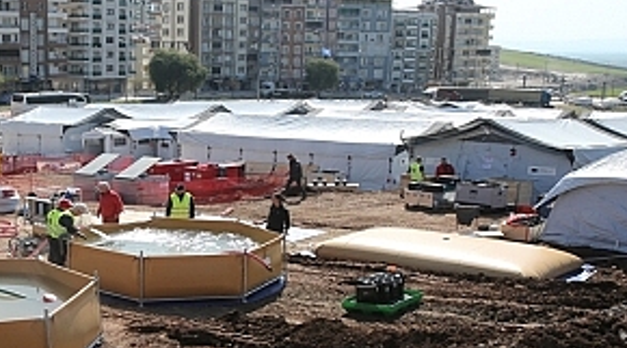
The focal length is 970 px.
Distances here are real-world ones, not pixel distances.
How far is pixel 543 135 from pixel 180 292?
19.6 metres

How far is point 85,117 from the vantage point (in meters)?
41.9

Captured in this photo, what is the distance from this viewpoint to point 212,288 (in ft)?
52.1

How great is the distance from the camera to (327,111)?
4754cm

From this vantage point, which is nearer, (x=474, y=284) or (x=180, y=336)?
(x=180, y=336)

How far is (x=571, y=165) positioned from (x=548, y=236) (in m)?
9.02

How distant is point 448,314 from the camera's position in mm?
15536

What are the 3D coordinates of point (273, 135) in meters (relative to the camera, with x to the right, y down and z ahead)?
(-1.52, -1.45, 36.36)

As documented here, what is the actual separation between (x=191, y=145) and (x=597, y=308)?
78.7 feet

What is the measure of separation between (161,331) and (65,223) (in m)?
4.26

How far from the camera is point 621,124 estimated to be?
37865mm

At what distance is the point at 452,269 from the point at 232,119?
22767mm

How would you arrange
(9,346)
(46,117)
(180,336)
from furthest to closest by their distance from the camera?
(46,117)
(180,336)
(9,346)

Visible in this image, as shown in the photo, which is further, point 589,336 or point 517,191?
point 517,191

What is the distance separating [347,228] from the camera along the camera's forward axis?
80.4 feet

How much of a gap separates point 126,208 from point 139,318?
12.6 m

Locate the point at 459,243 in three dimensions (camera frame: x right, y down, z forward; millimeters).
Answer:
(2823, 1375, 19740)

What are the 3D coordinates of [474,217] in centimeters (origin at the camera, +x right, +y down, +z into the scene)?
(388, 108, 2466)

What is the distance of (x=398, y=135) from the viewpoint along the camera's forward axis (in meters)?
35.4

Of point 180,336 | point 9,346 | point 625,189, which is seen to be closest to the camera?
point 9,346

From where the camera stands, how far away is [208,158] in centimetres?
3761

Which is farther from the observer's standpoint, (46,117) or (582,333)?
(46,117)

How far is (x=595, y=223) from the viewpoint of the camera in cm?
2198
